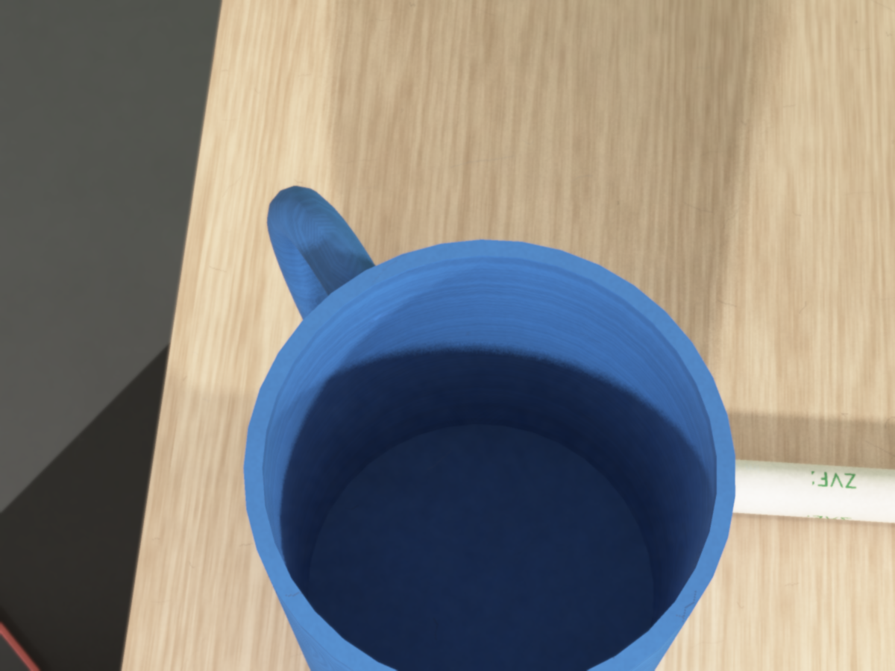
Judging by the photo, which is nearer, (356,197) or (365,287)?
(365,287)

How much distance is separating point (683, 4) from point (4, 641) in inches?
13.65

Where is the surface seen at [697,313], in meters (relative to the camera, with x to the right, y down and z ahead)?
(0.057, -0.005, 0.365)

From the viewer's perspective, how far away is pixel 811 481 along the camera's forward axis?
0.339m

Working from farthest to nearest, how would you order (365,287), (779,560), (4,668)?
1. (4,668)
2. (779,560)
3. (365,287)

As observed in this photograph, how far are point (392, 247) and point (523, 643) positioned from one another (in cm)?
9.7

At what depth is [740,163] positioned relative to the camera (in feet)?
1.246

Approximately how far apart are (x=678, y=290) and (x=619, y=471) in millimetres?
53

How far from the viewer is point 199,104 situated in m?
0.678

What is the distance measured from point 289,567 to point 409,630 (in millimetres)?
51

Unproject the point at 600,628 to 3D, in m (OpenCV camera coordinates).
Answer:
(0.032, 0.061, 0.334)

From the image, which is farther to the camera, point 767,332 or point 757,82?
point 757,82

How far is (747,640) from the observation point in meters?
0.337

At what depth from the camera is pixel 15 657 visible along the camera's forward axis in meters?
0.582

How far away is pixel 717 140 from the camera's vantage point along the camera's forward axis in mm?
382

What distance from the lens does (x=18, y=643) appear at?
59.0 cm

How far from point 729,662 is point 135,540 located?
324 millimetres

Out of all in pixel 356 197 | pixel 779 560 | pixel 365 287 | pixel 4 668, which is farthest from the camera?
pixel 4 668

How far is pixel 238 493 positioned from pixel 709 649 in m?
0.106

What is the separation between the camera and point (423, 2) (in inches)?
15.62

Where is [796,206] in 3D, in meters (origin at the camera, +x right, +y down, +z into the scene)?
(0.081, -0.030, 0.376)

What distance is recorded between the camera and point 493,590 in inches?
13.29

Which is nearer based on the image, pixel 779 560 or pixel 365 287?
pixel 365 287
